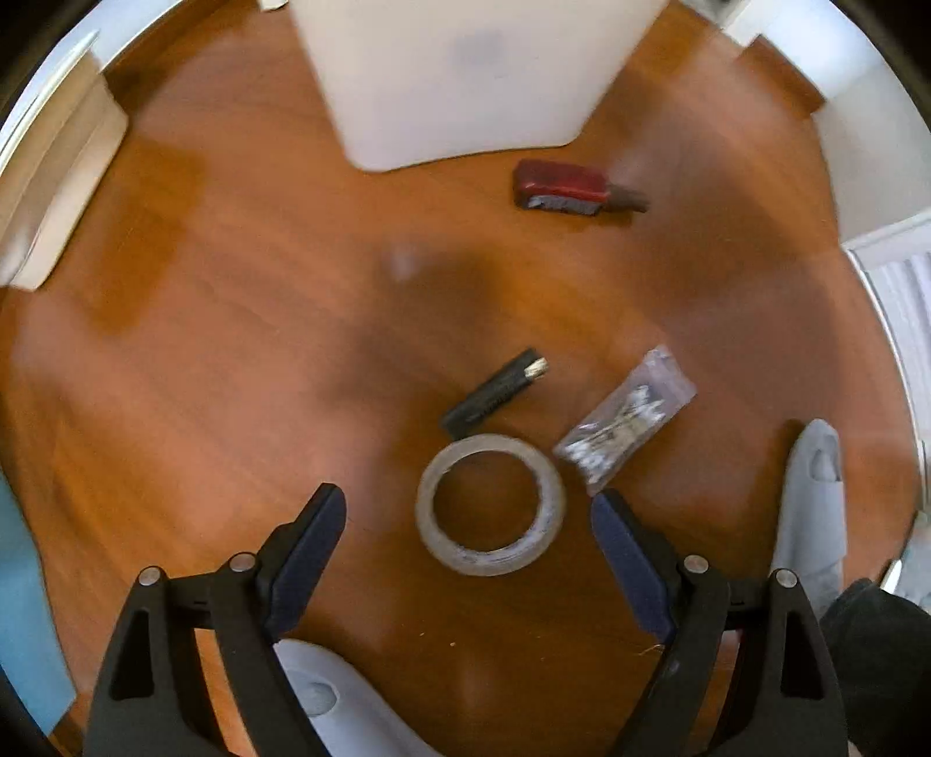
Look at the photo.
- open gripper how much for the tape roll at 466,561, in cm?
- 10.9cm
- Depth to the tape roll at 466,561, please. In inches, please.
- 9.7in
